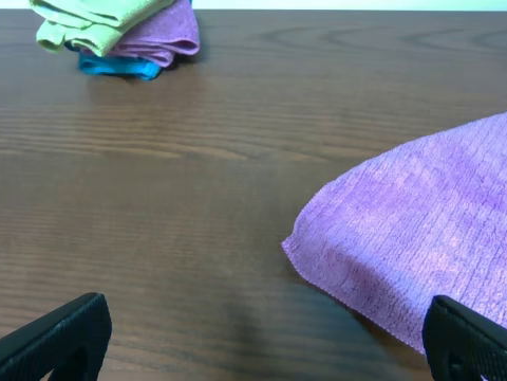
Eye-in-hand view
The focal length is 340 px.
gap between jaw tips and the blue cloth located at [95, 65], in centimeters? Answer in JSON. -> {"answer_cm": 42}
